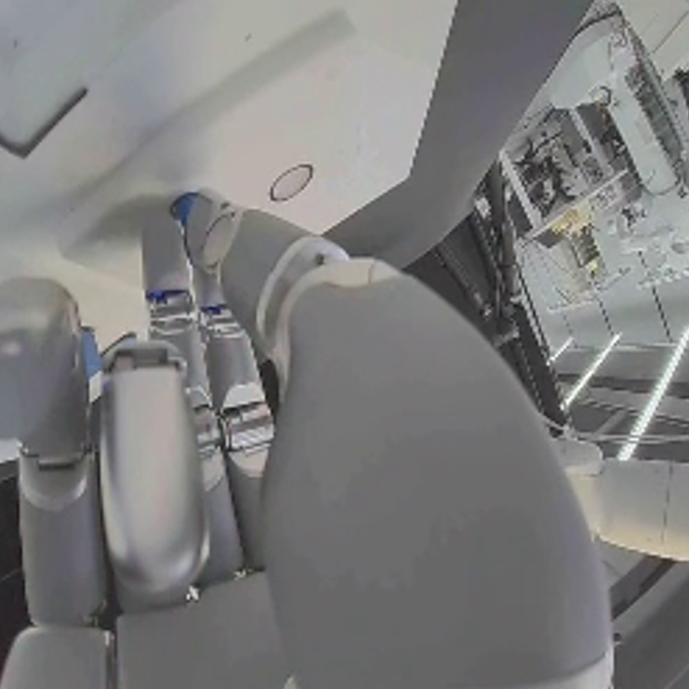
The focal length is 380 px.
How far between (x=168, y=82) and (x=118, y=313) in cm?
11.5

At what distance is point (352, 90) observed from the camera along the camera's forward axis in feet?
0.446

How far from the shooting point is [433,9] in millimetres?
120

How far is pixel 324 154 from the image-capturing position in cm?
16.6

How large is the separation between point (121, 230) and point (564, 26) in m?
0.271

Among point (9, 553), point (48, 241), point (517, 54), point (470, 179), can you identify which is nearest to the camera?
point (48, 241)

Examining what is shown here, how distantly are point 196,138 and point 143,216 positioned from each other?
3.3cm

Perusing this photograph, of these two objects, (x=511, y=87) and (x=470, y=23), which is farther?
(x=511, y=87)

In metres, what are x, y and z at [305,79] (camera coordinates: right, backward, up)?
(-0.012, -0.114, 0.071)

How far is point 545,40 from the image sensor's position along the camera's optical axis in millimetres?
194

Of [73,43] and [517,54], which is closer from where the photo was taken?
[73,43]

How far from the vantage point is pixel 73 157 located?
0.266ft

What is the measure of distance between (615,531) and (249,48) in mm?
506

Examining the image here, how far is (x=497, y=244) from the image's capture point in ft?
2.158

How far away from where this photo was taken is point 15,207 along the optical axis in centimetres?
7.9

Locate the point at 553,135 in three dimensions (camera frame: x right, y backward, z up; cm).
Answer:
(189.5, -290.9, 148.1)

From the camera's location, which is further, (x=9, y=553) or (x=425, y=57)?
(x=9, y=553)

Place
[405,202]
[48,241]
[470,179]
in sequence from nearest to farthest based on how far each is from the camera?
[48,241]
[405,202]
[470,179]

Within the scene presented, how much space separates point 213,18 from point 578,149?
12.120ft

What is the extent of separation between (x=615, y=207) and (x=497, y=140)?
3.353m

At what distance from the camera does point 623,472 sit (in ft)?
1.243

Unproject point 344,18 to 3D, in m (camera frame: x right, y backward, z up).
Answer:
(0.002, -0.100, 0.080)

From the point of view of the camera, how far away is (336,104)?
0.138m
